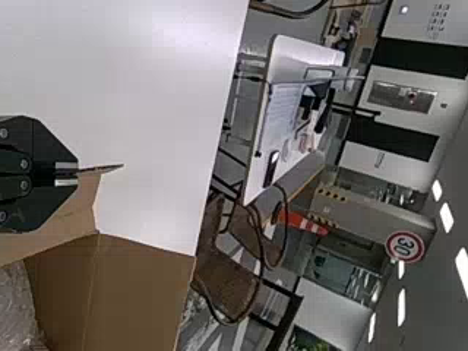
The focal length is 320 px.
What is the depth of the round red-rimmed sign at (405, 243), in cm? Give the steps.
Physical span ≈ 43.8 cm
Edge pixels: (405, 231), (405, 262)
Span in the image = 262 - 231 = 31 px
Distance = focal length * physical span / span in the image = 320 * 43.8 / 31 = 452.1 cm
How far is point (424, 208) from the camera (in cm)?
835.7
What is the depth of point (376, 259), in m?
9.957
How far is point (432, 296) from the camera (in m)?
5.410
